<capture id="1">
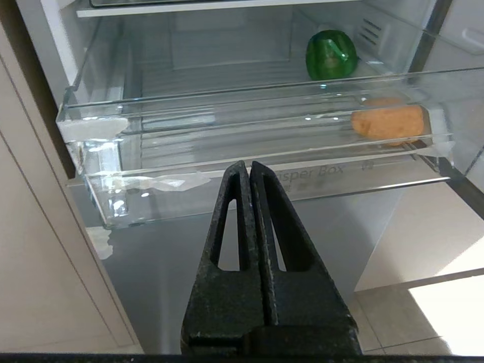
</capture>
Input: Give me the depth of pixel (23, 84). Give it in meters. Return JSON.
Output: {"value_m": 0.478}
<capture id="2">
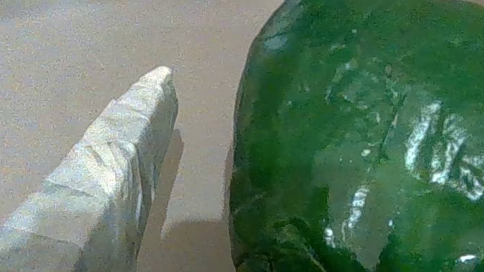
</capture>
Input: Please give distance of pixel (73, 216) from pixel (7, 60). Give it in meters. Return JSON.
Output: {"value_m": 0.185}
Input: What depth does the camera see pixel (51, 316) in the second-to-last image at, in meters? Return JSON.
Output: {"value_m": 0.854}
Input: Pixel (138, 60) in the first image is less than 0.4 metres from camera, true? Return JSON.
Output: {"value": false}
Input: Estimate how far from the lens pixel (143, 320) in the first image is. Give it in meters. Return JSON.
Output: {"value_m": 0.794}
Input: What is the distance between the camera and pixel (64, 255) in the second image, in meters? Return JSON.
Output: {"value_m": 0.080}
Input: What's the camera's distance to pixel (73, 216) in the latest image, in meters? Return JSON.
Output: {"value_m": 0.087}
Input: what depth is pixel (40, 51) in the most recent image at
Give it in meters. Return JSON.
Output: {"value_m": 0.245}
